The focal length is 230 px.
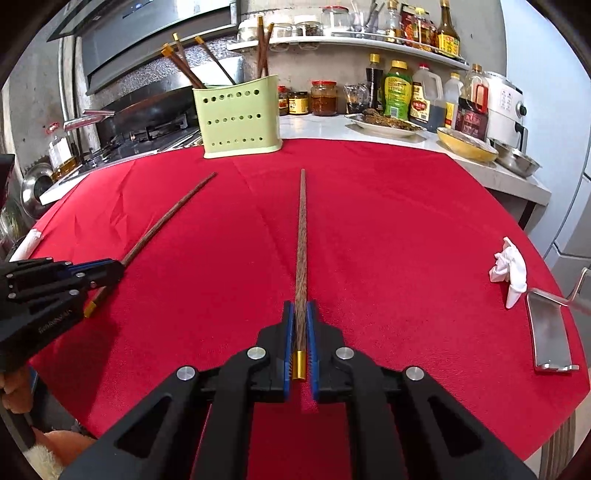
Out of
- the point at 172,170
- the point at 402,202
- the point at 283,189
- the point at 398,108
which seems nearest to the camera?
the point at 402,202

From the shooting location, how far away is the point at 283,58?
0.60 meters

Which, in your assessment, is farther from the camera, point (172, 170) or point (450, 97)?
point (450, 97)

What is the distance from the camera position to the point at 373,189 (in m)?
0.25

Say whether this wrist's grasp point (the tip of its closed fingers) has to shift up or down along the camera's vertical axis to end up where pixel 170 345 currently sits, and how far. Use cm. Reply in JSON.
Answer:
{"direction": "down", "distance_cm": 2.1}

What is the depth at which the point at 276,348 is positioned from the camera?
0.08m

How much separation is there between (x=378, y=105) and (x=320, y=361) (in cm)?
83.6

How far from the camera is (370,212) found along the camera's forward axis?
0.21 metres

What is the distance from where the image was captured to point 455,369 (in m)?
0.10

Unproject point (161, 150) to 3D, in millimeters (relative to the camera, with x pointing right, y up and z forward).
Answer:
(-362, 268, 478)

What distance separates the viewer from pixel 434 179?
10.85 inches

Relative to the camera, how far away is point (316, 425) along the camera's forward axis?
8.5 centimetres

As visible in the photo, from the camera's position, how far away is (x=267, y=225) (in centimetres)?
20.2

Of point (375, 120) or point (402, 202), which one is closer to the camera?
point (402, 202)

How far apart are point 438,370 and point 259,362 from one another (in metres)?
0.10

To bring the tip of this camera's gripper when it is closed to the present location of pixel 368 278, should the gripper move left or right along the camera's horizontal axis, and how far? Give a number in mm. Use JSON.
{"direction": "right", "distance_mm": 48}

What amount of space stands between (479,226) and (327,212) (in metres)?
0.18

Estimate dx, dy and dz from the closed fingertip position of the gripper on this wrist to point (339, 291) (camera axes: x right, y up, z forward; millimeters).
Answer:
(26, 11, 17)

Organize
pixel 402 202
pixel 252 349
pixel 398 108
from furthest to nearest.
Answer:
1. pixel 398 108
2. pixel 402 202
3. pixel 252 349

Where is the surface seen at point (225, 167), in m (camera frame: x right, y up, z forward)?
(-0.111, 0.131, 0.319)

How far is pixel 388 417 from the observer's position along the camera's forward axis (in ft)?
0.15

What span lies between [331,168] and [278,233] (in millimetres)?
155

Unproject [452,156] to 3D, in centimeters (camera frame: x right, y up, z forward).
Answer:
(35.6, 22.1, 40.1)

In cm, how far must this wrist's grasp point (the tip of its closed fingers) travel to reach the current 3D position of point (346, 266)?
5.4

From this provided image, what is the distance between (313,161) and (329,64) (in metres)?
0.61

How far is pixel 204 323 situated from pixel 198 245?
0.08m

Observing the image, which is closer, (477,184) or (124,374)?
(124,374)
